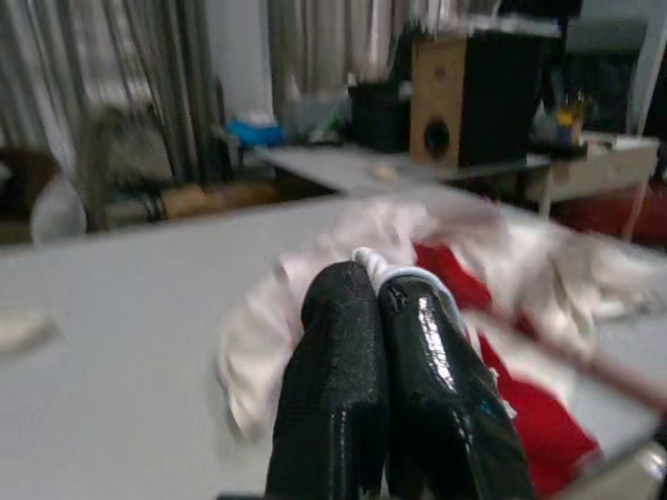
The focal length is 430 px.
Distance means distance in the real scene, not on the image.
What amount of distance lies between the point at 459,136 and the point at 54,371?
94.0cm

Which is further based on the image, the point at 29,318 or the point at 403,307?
the point at 29,318

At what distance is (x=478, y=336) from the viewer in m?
0.360

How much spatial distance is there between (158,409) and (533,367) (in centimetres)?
31.9

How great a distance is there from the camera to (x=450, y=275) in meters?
0.486

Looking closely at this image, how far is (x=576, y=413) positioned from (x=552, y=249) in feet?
0.763

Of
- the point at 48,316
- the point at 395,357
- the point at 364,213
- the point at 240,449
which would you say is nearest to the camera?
the point at 395,357

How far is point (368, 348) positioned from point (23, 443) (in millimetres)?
383

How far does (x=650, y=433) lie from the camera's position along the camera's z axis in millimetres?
313

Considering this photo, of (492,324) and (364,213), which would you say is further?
(364,213)

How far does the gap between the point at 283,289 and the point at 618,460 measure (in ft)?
0.916

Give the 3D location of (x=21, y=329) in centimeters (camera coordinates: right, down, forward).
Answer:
(-32.9, 8.0, 44.7)

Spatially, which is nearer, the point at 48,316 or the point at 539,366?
the point at 539,366

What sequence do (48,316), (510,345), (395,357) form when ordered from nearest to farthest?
(395,357), (510,345), (48,316)

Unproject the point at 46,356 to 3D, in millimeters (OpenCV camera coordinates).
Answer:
(-291, 105, 430)

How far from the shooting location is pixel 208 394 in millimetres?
362

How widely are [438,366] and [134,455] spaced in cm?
32.2

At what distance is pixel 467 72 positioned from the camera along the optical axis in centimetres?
96.6

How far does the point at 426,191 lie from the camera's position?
0.917m

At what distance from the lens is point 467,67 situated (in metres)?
0.961

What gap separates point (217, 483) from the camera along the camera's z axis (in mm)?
285

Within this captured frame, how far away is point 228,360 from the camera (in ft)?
1.163

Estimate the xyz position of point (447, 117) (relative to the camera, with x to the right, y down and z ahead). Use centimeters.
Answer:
(28.4, -34.1, 105.9)
